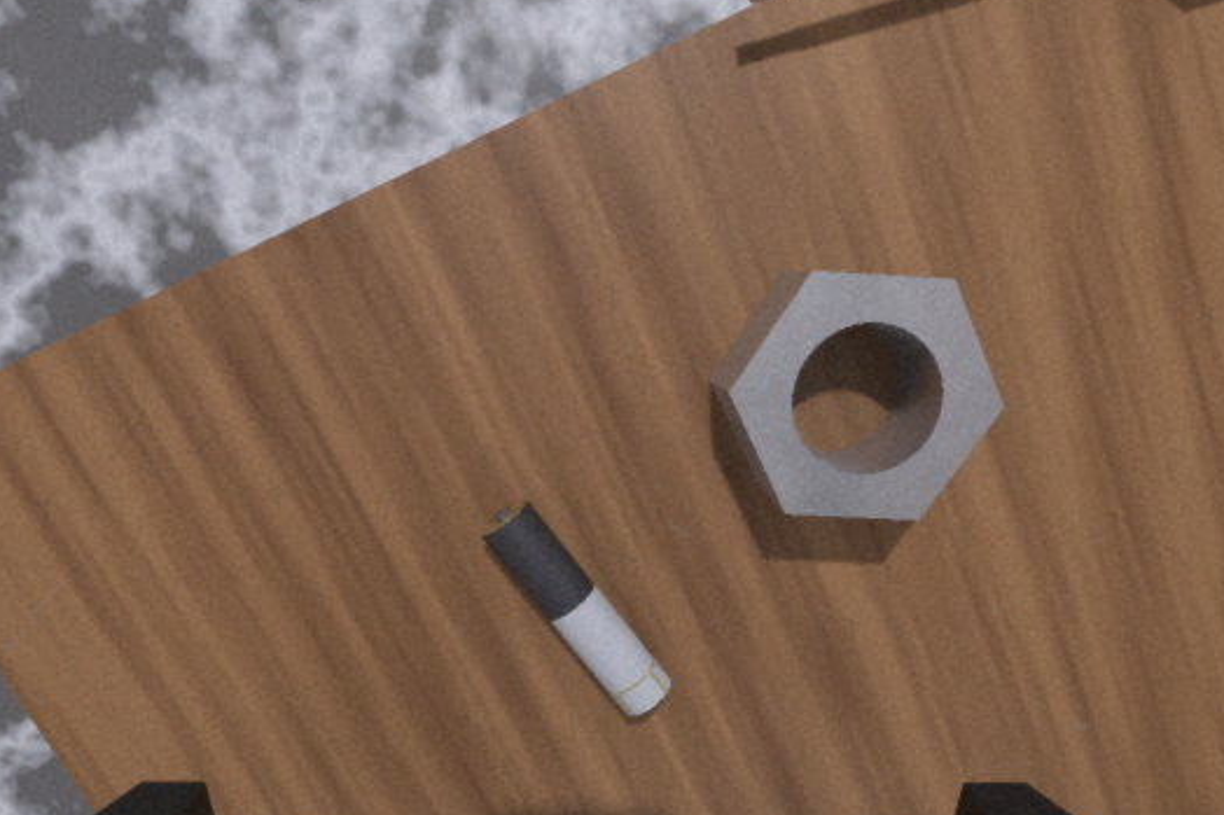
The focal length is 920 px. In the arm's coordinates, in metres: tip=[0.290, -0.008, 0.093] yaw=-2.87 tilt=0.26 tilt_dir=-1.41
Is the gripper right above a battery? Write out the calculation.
Battery: at (575, 608)
Spot straight below the gripper: (578, 653)
Error right in the picture: about -0.001 m
Error up in the picture: about 0.014 m
Picture right, in the arm's axes = (cos(yaw), sin(yaw)) = (cos(-2.87), sin(-2.87)) = (-0.963, -0.268)
Picture up, in the arm's axes = (-sin(yaw), cos(yaw)) = (0.268, -0.963)
Move = error right * picture right + error up * picture up = -0.001 * (-0.963, -0.268) + 0.014 * (0.268, -0.963) = (0.005, -0.013) m
Goal = tip + move = (0.290, -0.008) + (0.005, -0.013) = (0.295, -0.021) m
Length of the move = sqrt(0.005^2 + (-0.013)^2) = 0.014 m
Lined up (within 0.02 m)? 0.014 < 0.02, so yes
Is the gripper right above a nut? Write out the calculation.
Nut: at (916, 419)
Spot straight below the gripper: (578, 653)
Error right in the picture: about 0.056 m
Error up in the picture: about 0.048 m
Picture right, in the arm's axes = (cos(yaw), sin(yaw)) = (cos(-2.87), sin(-2.87)) = (-0.963, -0.268)
Picture up, in the arm's axes = (-sin(yaw), cos(yaw)) = (0.268, -0.963)
Move = error right * picture right + error up * picture up = 0.056 * (-0.963, -0.268) + 0.048 * (0.268, -0.963) = (-0.041, -0.061) m
Goal = tip + move = (0.290, -0.008) + (-0.041, -0.061) = (0.249, -0.069) m
Length of the move = sqrt((-0.041)^2 + (-0.061)^2) = 0.073 m
Lined up (within 0.02 m)? 0.073 >= 0.02, so no
